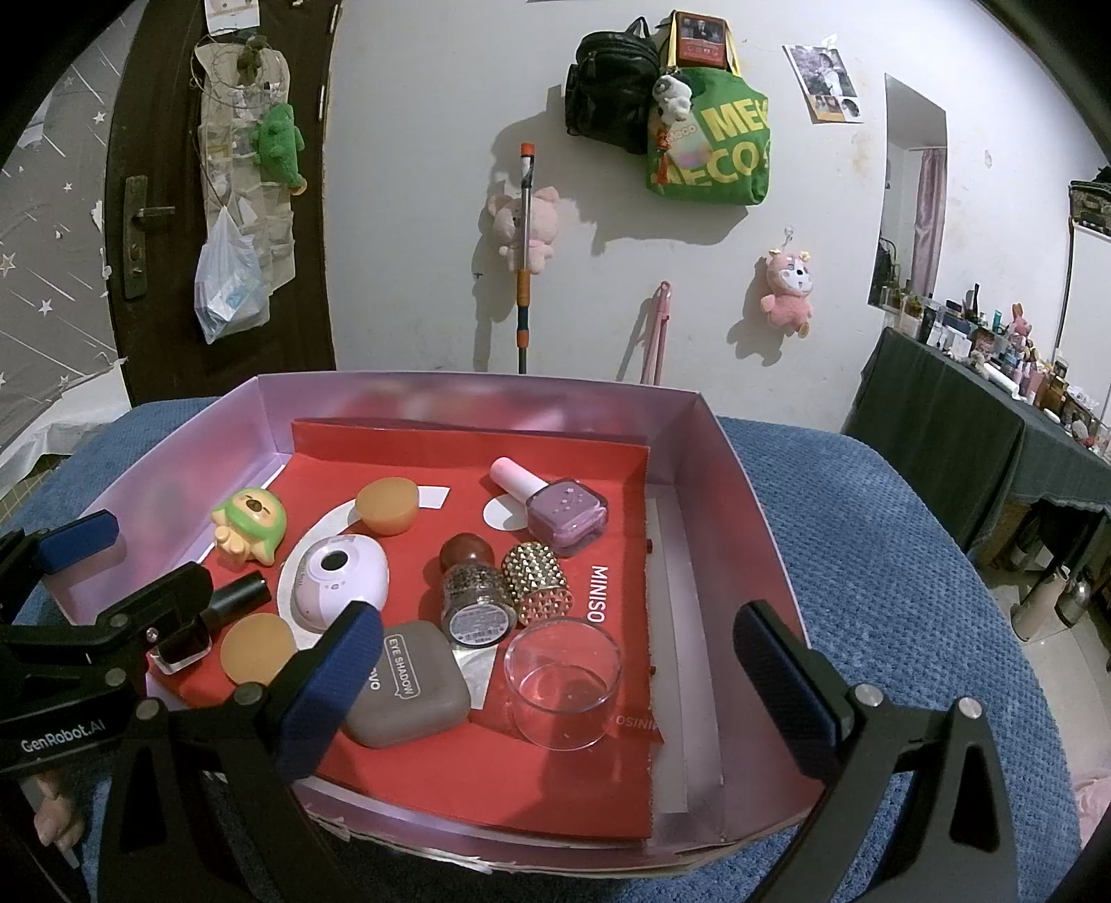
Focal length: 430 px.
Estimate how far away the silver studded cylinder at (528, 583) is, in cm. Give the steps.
Physical span ~ 2.3 cm
Endpoints: (510, 590), (562, 572)
Span in pixels = sqrt((562 - 510)**2 + (590 - 572)**2) = 55 px
Distance from the camera = focal length * physical span / span in pixels = 430 * 2.3 / 55 = 18.0 cm
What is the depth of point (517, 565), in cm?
17.9
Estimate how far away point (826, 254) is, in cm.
95.2
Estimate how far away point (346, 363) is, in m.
1.322
